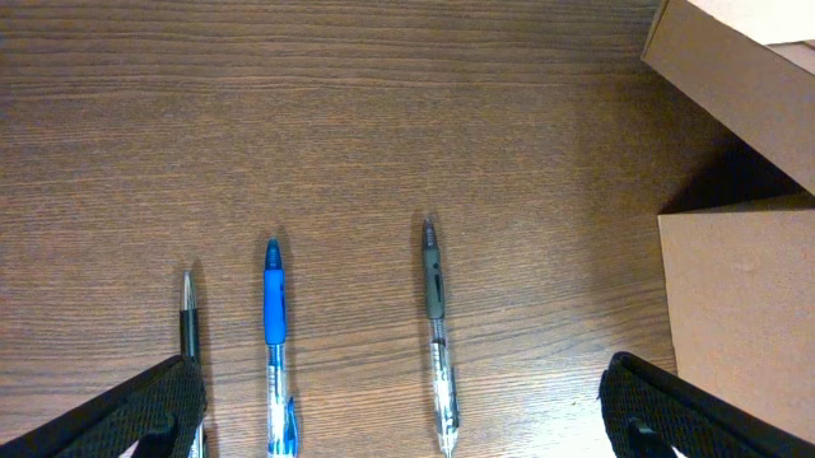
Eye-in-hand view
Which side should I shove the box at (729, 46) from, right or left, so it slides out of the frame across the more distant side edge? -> Right
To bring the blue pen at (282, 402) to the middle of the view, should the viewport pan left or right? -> Left
